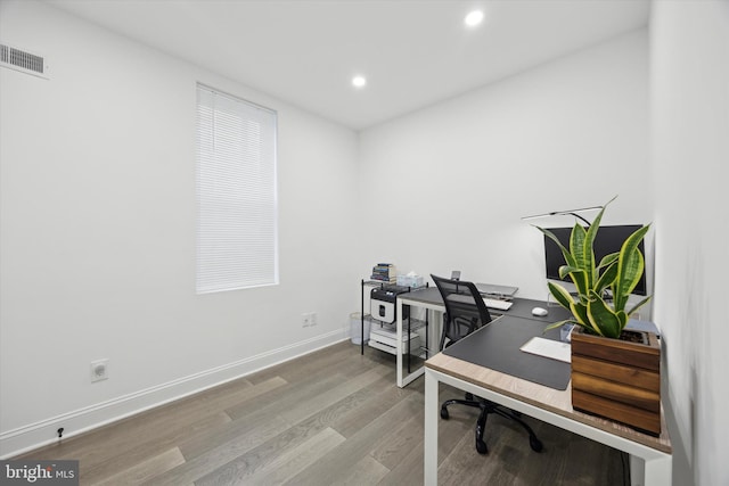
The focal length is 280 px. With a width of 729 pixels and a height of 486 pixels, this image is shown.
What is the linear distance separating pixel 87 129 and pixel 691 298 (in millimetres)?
3299

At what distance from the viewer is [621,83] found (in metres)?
2.10

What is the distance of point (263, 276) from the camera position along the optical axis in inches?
118

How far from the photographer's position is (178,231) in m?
2.38

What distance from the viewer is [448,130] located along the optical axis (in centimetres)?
305

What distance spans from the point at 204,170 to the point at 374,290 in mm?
2101

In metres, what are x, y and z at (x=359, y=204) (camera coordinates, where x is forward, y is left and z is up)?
(3.99, 0.07, 0.56)

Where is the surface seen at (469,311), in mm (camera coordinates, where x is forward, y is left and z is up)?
(1991, -755, -490)

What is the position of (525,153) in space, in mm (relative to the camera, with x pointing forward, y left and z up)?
(2551, -1480, 826)

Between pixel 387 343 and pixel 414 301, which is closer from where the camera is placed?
pixel 414 301

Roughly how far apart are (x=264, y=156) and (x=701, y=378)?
327cm

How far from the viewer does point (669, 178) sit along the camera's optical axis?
1.21 meters

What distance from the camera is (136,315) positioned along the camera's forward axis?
2.17 meters

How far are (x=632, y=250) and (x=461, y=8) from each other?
75.1 inches

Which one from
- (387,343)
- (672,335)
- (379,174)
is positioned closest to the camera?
(672,335)

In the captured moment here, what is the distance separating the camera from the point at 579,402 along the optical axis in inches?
34.2

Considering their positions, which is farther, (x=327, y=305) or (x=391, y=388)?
(x=327, y=305)

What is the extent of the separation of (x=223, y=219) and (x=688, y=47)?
3.01 meters

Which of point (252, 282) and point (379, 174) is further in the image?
point (379, 174)

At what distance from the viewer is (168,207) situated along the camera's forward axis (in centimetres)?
233

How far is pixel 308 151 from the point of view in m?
3.36

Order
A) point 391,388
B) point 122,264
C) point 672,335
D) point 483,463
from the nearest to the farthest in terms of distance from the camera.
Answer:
point 672,335 → point 483,463 → point 122,264 → point 391,388

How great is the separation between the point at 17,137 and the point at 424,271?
3.42 m
